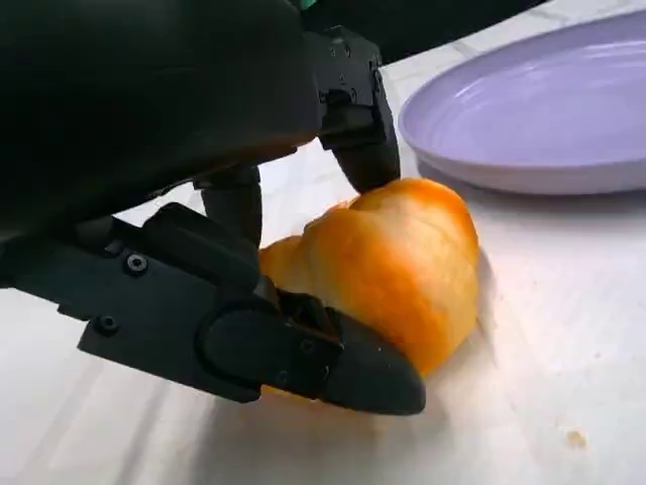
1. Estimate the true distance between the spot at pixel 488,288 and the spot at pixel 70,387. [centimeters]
20.1 cm
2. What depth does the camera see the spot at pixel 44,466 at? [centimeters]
15.7 cm
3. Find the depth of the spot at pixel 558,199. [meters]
0.176 m
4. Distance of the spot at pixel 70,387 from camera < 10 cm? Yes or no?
no
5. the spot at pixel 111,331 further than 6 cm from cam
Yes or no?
yes
